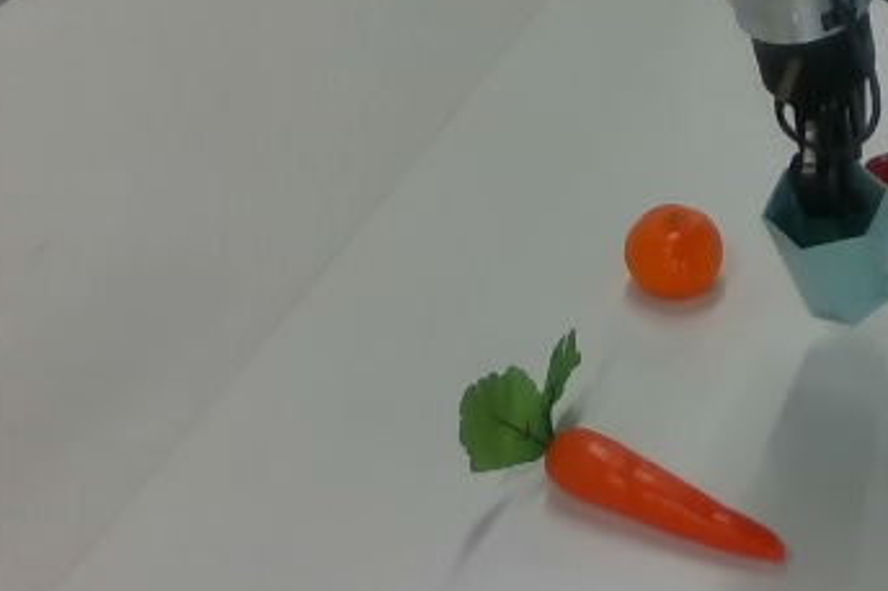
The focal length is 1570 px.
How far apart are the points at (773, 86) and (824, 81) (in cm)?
3.6
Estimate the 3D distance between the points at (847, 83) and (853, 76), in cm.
0.6
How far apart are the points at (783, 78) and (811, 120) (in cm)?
3.5
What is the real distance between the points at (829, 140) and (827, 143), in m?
0.002
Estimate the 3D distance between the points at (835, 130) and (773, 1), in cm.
12.0
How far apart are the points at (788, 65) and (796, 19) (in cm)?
4.4
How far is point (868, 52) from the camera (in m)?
0.99
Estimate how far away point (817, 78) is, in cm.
97.7
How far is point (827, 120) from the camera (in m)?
1.00
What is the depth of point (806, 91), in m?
0.98
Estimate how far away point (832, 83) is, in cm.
98.0
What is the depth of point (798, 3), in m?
0.93
